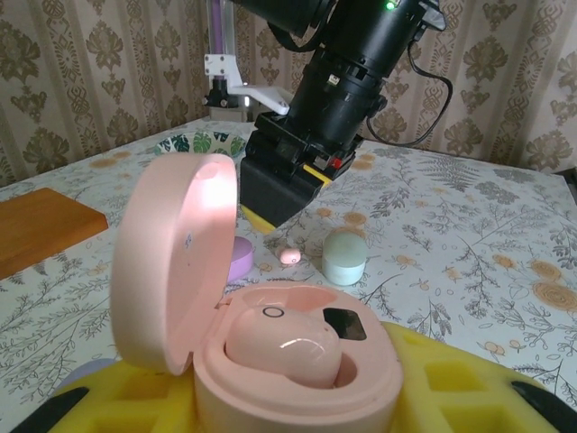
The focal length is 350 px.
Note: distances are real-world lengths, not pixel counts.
Prompt: How far is it from point 547,374 over to point 77,99?
Response: 66.9 cm

Prompt: How far is it from point 353,84 over to point 206,26?
Response: 65.7 cm

Prompt: How far is it from point 474,373 over to point 522,136?
Response: 69.3 cm

